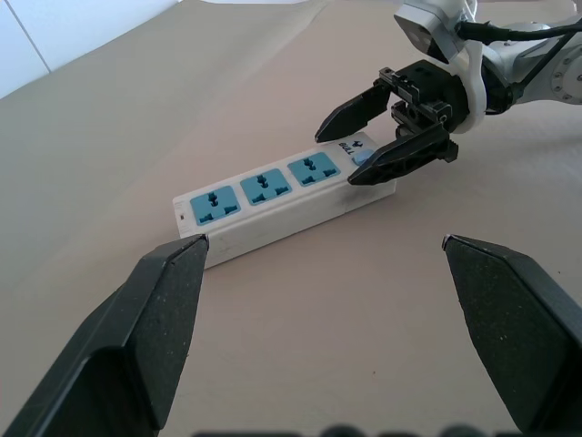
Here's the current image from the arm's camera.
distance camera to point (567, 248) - 0.24 metres
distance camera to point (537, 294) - 0.07 metres
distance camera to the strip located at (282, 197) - 0.26 metres
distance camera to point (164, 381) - 0.07 metres
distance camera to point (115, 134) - 0.43 metres
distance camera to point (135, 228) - 0.31 metres
